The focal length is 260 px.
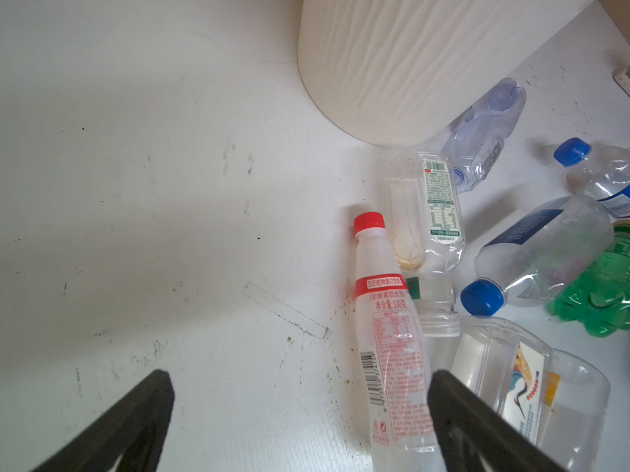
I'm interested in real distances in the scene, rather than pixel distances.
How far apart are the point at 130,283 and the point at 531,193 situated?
18.54 inches

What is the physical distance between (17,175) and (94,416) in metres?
0.20

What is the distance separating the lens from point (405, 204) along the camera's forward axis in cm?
26.3

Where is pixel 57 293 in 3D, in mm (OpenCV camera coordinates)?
(-205, 43, 199)

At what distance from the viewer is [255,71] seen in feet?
1.00

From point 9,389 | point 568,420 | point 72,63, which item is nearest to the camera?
point 9,389

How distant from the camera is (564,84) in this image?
0.45 metres

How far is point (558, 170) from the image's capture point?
387 mm

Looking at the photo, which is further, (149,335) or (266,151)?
(266,151)

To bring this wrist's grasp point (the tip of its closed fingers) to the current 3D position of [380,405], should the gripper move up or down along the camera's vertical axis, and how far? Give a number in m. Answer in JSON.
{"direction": "down", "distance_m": 0.067}

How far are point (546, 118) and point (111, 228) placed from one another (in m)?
0.58

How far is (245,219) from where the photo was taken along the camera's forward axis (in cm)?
25.4

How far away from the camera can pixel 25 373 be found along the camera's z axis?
7.14 inches

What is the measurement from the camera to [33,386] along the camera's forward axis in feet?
0.59

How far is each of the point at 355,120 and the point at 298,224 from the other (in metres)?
0.13

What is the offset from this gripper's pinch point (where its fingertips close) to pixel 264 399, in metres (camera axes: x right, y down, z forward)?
(-0.037, 0.077, 0.121)

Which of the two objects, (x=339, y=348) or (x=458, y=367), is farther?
(x=458, y=367)

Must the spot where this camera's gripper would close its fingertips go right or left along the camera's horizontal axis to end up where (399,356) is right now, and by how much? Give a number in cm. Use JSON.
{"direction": "right", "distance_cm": 6.8}

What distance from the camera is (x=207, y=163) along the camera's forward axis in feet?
0.85

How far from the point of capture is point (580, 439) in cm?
22.2

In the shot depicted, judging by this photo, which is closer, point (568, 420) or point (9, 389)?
point (9, 389)

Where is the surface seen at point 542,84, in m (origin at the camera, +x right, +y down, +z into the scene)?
(0.355, -0.222, 0.432)

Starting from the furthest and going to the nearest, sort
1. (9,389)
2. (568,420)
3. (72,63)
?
(72,63)
(568,420)
(9,389)

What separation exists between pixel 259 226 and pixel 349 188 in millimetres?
108

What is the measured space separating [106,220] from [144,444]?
8.12 inches

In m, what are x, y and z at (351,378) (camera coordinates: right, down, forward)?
(0.032, 0.120, 0.240)

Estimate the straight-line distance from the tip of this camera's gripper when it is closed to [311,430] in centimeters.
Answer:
16.1
